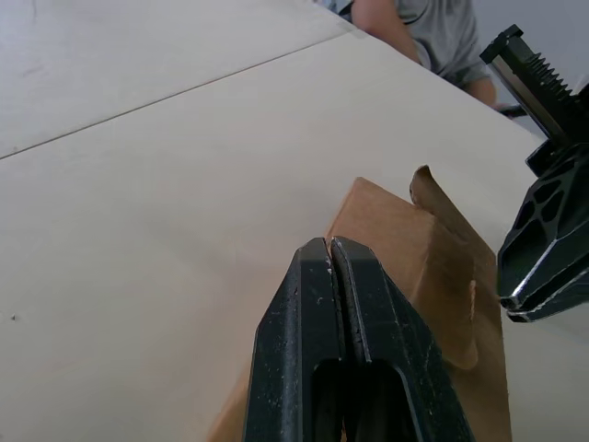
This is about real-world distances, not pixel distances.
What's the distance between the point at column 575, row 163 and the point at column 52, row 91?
From the point at column 575, row 163 to the point at column 52, row 91 it is 0.266 m.
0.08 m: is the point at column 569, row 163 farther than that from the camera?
yes
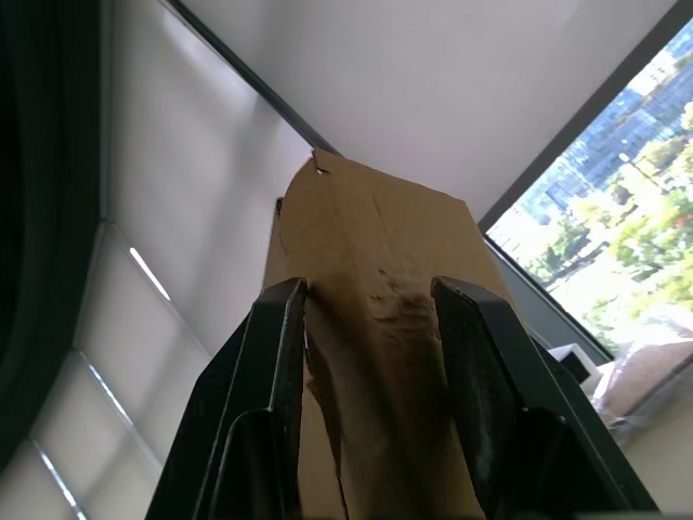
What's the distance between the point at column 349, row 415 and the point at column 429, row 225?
From the point at column 349, row 415 to the point at column 429, row 225 it is 0.064 m.
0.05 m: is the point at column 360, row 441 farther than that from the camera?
yes
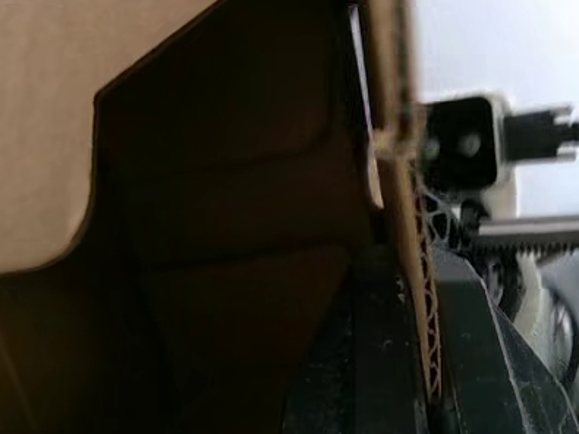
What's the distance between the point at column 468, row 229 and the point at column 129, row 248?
From the point at column 468, row 229 to the point at column 129, row 248 it is 0.107 m.
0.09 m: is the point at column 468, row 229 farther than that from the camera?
yes
